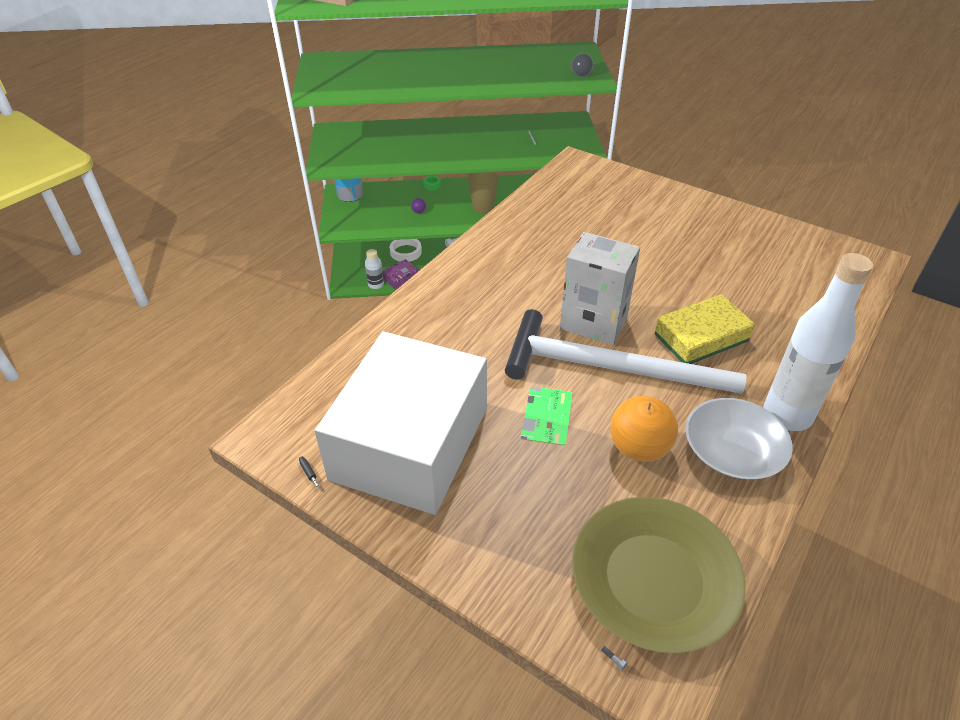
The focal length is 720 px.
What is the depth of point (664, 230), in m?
1.16
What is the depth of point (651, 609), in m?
0.71
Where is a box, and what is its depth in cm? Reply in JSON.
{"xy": [598, 287], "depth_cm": 92.2}
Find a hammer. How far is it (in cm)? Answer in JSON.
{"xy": [611, 359], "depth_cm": 92.7}
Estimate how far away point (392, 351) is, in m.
0.84
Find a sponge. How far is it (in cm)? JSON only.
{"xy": [704, 329], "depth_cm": 95.1}
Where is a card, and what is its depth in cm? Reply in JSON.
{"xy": [547, 415], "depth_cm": 88.9}
